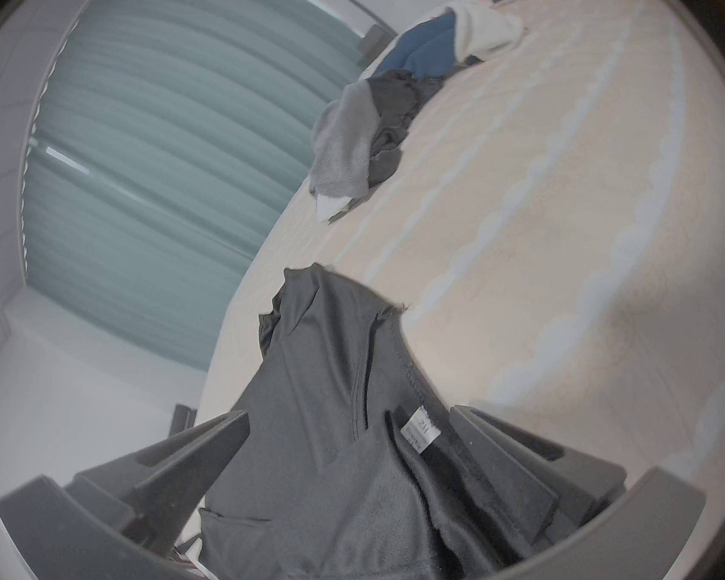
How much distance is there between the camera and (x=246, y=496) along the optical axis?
0.186m

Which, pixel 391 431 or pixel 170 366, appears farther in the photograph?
pixel 170 366

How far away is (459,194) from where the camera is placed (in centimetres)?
17.0

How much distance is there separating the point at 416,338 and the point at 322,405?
3.83 inches

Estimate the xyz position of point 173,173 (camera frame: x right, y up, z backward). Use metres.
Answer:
(-1.249, 0.814, -1.082)

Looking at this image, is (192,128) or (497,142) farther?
(192,128)

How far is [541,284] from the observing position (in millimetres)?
96

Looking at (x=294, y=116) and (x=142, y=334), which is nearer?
(x=294, y=116)

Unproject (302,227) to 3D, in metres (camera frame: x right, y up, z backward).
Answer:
(-0.149, 0.160, -0.536)

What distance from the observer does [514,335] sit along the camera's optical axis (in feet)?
0.317

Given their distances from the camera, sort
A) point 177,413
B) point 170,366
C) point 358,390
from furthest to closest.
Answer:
point 170,366
point 177,413
point 358,390

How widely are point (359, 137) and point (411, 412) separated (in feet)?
1.057

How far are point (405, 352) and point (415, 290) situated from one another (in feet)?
0.156

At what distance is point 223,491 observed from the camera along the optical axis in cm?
24.6

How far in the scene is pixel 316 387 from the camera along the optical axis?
0.184m

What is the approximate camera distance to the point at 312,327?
9.43 inches

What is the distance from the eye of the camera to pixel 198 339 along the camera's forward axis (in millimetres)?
1893

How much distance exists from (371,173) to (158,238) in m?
1.873

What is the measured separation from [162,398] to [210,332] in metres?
0.931

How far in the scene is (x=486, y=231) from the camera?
0.445 ft

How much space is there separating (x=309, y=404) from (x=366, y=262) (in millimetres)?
150

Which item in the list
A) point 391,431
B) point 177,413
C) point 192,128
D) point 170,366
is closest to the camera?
point 391,431

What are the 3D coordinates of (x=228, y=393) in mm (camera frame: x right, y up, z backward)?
(-331, -256, -456)
